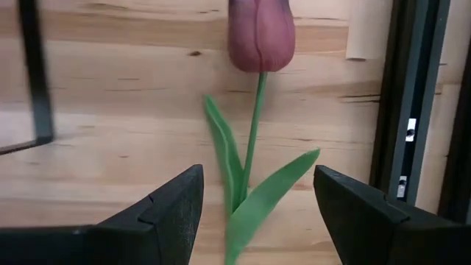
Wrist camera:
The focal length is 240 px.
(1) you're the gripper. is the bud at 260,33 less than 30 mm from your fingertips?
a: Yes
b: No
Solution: b: No
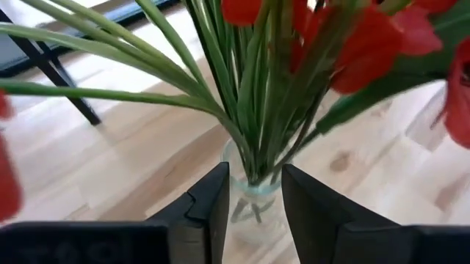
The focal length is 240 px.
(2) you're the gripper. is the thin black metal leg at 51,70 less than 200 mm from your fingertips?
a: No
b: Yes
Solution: a: No
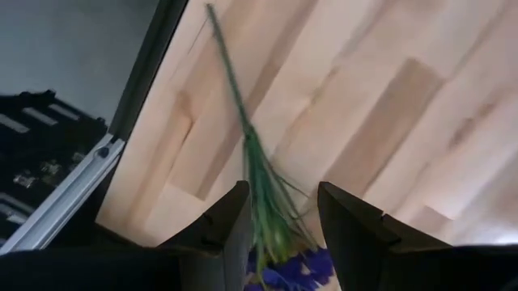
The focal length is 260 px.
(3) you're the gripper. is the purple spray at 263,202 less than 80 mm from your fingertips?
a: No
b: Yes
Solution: a: No
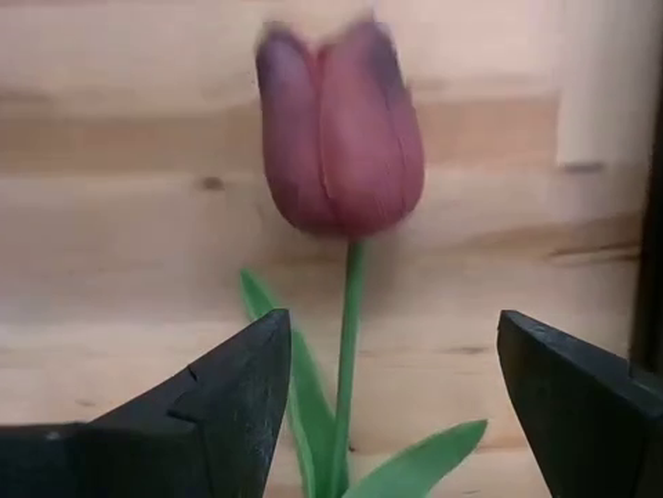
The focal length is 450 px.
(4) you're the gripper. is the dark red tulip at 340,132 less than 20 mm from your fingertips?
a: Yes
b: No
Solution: b: No
